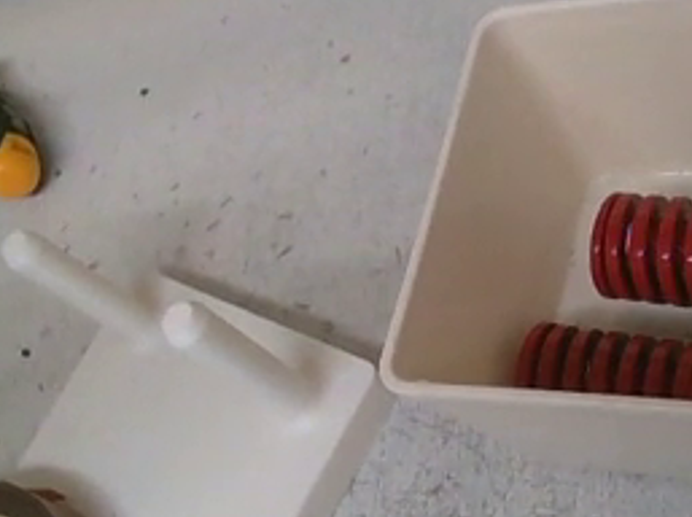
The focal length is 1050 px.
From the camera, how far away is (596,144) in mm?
315

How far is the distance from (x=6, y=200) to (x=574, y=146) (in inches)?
10.67

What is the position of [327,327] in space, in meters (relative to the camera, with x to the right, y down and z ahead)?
(-0.006, 0.023, 0.349)

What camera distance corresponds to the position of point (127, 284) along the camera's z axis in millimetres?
409

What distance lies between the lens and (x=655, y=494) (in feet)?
0.867

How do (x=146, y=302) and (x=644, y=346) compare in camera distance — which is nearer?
(x=644, y=346)

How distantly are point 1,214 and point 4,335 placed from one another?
0.065 m

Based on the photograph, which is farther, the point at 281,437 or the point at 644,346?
the point at 281,437

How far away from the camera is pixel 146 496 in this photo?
337mm

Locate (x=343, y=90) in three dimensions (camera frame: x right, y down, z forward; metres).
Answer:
(0.000, -0.062, 0.400)

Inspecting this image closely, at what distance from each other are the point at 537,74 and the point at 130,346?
0.174 metres

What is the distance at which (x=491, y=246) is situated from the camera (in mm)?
277

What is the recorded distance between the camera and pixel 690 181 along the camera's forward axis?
30.5 cm

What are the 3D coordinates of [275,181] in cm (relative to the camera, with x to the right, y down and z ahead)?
(-2.5, -2.7, 39.5)

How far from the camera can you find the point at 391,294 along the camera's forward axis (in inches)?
13.44

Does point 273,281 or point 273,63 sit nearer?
point 273,281

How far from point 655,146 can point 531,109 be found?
0.043m

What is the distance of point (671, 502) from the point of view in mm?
261

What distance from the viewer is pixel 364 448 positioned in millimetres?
317

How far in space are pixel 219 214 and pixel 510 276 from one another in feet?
0.497

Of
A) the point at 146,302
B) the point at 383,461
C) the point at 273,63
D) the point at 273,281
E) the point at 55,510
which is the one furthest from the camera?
the point at 273,63

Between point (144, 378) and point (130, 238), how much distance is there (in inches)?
2.94

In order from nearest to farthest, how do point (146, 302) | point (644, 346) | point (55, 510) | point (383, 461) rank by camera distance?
1. point (644, 346)
2. point (383, 461)
3. point (55, 510)
4. point (146, 302)
